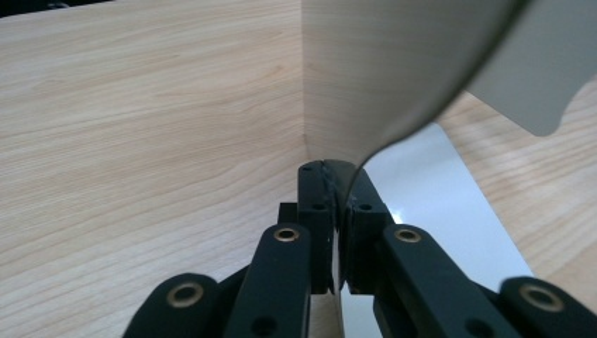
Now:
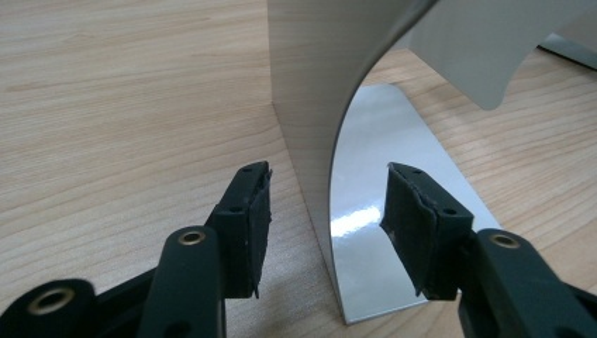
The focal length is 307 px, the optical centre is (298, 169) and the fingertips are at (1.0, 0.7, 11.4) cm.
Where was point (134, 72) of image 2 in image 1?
[97, 117]
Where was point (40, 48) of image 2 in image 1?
[8, 96]
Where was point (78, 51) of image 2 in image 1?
[44, 97]
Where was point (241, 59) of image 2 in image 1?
[206, 97]
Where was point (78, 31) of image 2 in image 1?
[48, 77]
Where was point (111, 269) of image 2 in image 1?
out of view
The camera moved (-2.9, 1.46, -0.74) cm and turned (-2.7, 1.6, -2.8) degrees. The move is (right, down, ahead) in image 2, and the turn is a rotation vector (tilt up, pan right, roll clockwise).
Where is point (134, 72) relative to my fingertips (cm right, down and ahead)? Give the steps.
Match in image 1: (97, 117)
Lens distortion: small
Corrected for the turn = (97, 117) rotated by (2.7, -1.6, 2.8) degrees = (86, 91)
Disparity in x = 86 - 134 = -48 px
Pixels from centre = 86 - 298 = -212 px
Depth = (focal length * move right - pixels from centre * move ahead) / disparity = (307 * (-2.9) - (-212) * (-0.74)) / (-48) = (-890.3 - 156.88) / (-48) = -1047.18 / (-48) = 21.8 cm
Right of the camera = (x - centre x) * depth / focal length = (134 - 298) * 21.8 / 307 = -11.6 cm
Down from the camera = (y - centre y) * depth / focal length = (72 - 169) * 21.8 / 307 = -6.9 cm
Offset = (right, down, depth) - fingertips = (-11.6, -6.9, 21.8) - (1.0, 0.7, 11.4) = (-12.6, -7.6, 10.4) cm
Would closing now pinch that exact spot? no
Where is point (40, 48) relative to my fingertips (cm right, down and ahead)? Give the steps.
Match in image 1: (8, 96)
Lens distortion: small
Corrected for the turn = (8, 96) rotated by (2.7, -1.6, 2.8) degrees = (-8, 63)
Disparity in x = -8 - 40 = -48 px
Pixels from centre = -8 - 298 = -306 px
Depth = (focal length * move right - pixels from centre * move ahead) / disparity = (307 * (-2.9) - (-306) * (-0.74)) / (-48) = (-890.3 - 226.44) / (-48) = -1116.74 / (-48) = 23.3 cm
Right of the camera: about -19.9 cm
Down from the camera: about -9.3 cm
Offset = (right, down, depth) - fingertips = (-19.9, -9.3, 23.3) - (1.0, 0.7, 11.4) = (-20.9, -10.0, 11.9) cm
Would closing now pinch that exact spot? no
